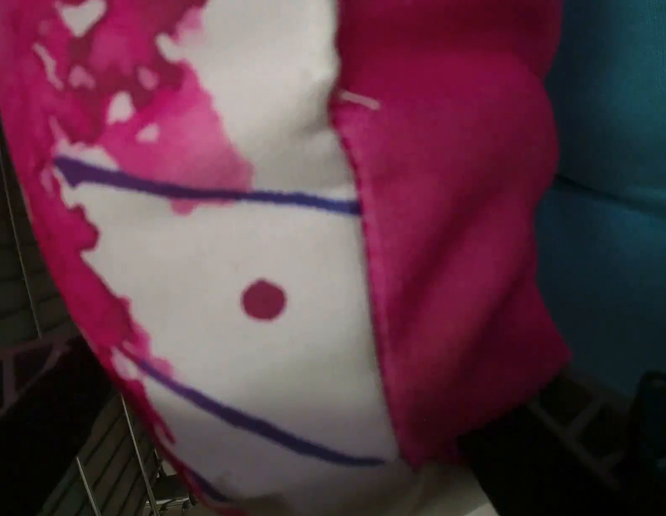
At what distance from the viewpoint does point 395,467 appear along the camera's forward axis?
0.069 meters

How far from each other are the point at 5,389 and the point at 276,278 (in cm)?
5.3

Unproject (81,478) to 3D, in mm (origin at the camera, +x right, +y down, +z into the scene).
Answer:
(-165, 152, 246)

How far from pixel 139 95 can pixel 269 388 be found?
0.146 ft

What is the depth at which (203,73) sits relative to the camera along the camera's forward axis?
0.047 m

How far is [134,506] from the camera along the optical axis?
0.318 m

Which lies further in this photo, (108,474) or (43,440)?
(108,474)

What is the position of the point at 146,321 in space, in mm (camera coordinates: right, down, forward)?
(-28, 10, 59)

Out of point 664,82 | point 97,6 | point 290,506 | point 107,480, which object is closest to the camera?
point 97,6

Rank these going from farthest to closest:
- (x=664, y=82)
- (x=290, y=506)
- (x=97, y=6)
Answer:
(x=664, y=82) > (x=290, y=506) > (x=97, y=6)

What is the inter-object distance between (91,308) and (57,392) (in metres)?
0.020

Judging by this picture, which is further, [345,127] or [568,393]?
[568,393]

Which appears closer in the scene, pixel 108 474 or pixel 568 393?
pixel 568 393

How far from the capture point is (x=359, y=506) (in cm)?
7.4

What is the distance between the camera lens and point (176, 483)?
0.396 meters

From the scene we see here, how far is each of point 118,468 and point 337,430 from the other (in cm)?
33.3

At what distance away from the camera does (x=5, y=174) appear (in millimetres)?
221

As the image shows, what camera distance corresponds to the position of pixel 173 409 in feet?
0.212

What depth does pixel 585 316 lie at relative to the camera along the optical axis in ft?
0.522

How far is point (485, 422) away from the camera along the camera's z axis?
7.7cm

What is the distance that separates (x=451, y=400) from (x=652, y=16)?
0.351 ft

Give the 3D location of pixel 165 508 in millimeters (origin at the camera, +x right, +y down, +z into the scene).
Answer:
(-158, 249, 376)
